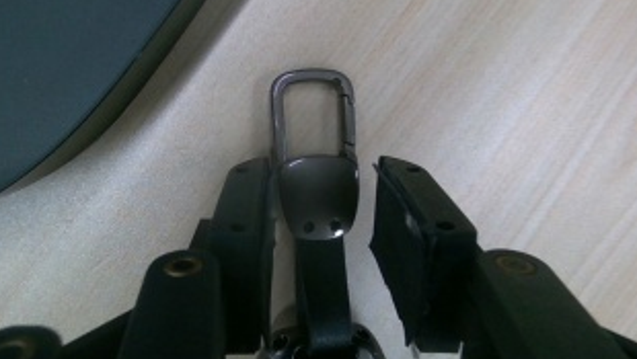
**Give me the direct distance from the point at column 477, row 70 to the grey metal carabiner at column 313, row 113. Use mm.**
About 47 millimetres, straight-line.

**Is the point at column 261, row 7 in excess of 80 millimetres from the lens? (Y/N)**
Y

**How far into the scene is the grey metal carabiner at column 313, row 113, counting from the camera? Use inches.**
Estimated at 4.6 inches.

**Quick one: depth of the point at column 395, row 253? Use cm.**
Roughly 8.9 centimetres.

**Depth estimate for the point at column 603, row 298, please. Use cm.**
14.6 centimetres, roughly.

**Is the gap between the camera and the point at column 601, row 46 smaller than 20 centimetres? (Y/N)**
Y

